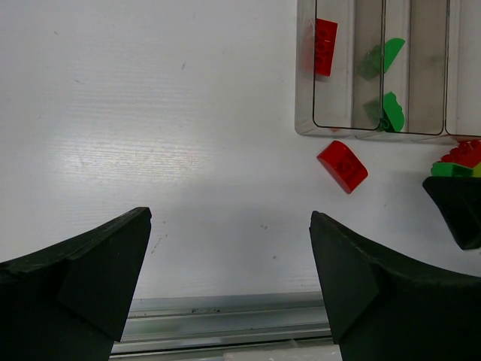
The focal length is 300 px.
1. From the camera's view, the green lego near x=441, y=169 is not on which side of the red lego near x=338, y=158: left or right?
left
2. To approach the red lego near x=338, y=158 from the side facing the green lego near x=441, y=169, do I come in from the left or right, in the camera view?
right
